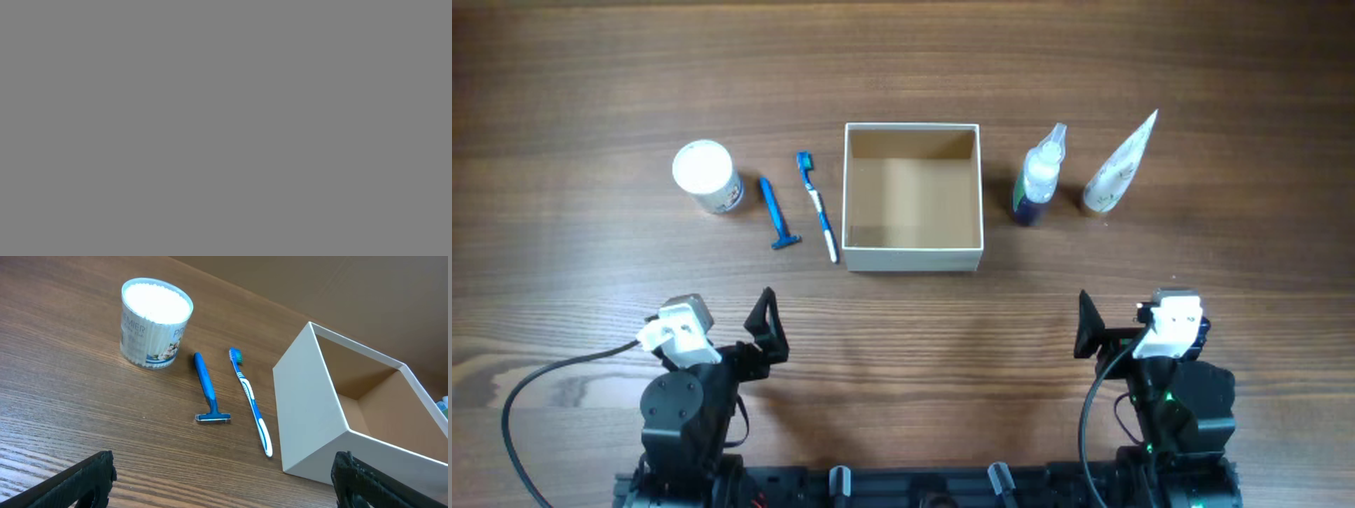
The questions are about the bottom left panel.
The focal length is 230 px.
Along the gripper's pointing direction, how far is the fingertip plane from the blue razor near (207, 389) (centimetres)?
18.5 centimetres
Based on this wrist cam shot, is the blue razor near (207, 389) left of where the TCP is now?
Yes
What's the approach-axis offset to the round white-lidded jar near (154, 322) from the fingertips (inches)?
6.7 inches
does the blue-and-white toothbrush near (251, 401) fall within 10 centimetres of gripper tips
No
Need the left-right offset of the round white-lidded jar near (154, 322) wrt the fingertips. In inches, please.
Left: 2.9 inches
